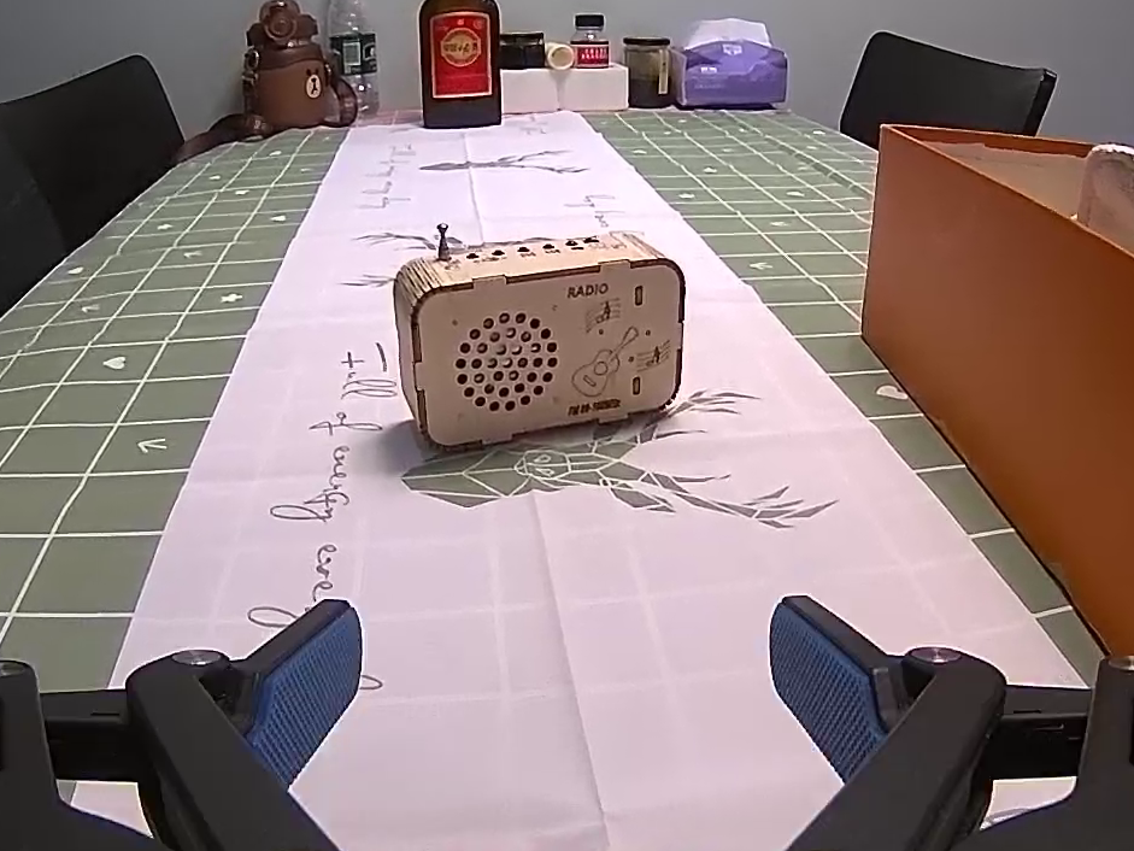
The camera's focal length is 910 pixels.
If the wooden radio and the brown bottle at (459,48) were slid sideways until both sat on one line of sight from the camera, which would be hidden behind the other, the wooden radio or the brown bottle at (459,48)? the brown bottle
Pulled directly away from the camera, would the brown bottle at (459,48) lead the way ahead of the wooden radio? yes
